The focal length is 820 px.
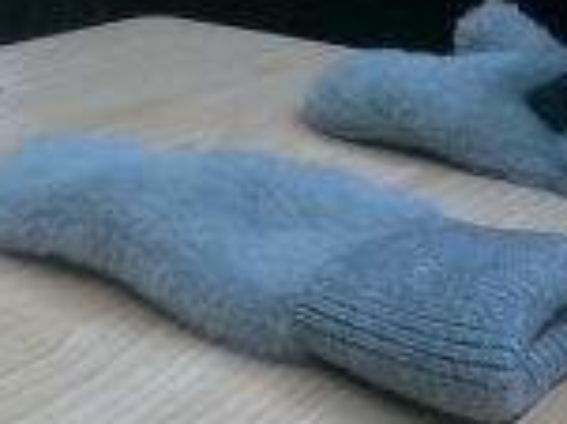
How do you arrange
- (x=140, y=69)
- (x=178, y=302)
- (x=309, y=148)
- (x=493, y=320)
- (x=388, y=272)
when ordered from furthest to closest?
1. (x=140, y=69)
2. (x=309, y=148)
3. (x=178, y=302)
4. (x=388, y=272)
5. (x=493, y=320)

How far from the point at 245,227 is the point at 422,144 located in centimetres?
16.1

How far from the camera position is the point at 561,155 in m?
0.365

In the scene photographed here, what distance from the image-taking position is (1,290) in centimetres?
26.4

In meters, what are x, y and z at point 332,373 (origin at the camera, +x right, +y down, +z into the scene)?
(0.013, 0.046, 0.233)

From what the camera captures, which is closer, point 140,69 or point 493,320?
point 493,320

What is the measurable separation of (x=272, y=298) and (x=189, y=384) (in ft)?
0.111

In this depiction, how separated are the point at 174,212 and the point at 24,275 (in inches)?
2.46

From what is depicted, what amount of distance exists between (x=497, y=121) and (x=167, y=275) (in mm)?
190

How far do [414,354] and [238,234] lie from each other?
0.243 ft

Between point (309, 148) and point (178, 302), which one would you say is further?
point (309, 148)

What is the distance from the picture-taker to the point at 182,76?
20.67 inches

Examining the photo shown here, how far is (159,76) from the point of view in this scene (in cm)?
52.4

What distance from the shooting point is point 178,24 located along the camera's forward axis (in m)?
0.681

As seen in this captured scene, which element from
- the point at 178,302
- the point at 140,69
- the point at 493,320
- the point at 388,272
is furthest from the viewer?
the point at 140,69

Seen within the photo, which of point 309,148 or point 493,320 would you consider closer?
point 493,320

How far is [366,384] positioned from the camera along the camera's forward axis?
9.02 inches

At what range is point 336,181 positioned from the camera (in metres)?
0.286

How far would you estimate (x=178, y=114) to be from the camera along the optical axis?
1.485ft

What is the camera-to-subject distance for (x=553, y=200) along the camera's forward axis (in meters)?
0.360

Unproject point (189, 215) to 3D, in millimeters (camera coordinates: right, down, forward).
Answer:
(-30, 1, 259)

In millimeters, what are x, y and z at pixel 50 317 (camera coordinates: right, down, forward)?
(-74, 33, 251)

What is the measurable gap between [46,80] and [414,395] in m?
0.377
